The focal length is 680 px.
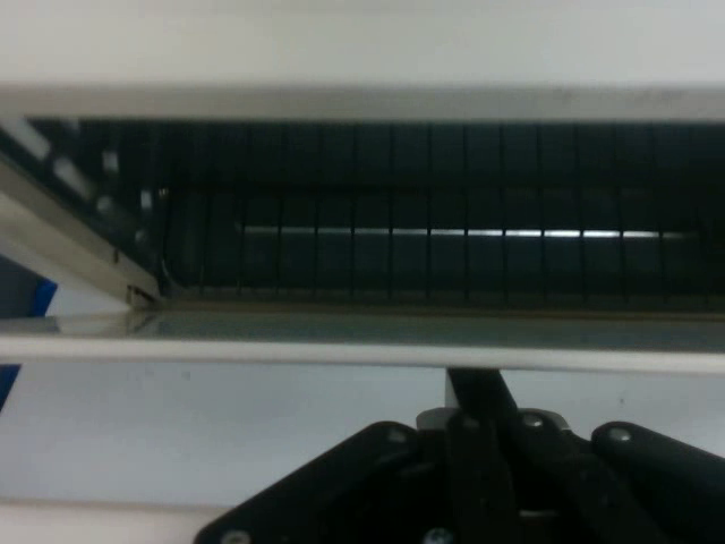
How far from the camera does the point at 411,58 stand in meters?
0.172

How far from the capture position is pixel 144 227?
37.9 cm

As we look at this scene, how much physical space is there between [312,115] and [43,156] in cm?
14.5

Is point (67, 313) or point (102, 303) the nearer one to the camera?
point (102, 303)

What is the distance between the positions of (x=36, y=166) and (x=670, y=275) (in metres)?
0.360

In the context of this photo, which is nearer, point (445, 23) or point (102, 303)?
point (445, 23)

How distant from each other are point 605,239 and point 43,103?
0.352 meters

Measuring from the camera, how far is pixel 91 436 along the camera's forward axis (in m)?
0.442

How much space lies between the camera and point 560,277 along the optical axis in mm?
434

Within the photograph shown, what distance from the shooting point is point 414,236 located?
445mm

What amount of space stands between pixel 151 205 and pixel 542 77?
272 mm

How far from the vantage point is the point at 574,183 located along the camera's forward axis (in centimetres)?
44.6

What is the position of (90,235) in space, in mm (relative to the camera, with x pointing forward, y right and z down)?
(315, -125, -16)

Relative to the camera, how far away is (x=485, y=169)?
451 mm

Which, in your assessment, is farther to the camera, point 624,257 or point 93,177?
point 624,257

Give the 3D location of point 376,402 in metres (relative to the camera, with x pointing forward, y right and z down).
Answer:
(0.436, 0.009, 0.084)

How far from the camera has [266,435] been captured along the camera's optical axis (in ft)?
1.427

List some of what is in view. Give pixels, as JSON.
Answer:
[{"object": "dark wire rack", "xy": [431, 227]}]
